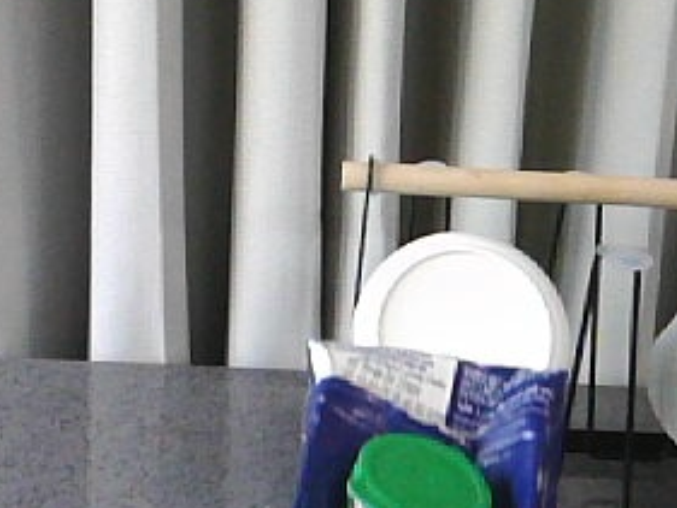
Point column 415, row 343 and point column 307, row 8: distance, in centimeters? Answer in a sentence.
Point column 415, row 343 and point column 307, row 8 sit about 25 centimeters from each other.

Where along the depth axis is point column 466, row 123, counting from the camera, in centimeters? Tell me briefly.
The camera depth at point column 466, row 123 is 67 centimeters.

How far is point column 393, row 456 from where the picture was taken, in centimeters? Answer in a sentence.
Point column 393, row 456 appears at a camera distance of 26 centimeters.

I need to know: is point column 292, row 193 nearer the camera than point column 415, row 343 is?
No.

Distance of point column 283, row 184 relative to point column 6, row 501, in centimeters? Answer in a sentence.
The distance from point column 6, row 501 to point column 283, row 184 is 22 centimeters.

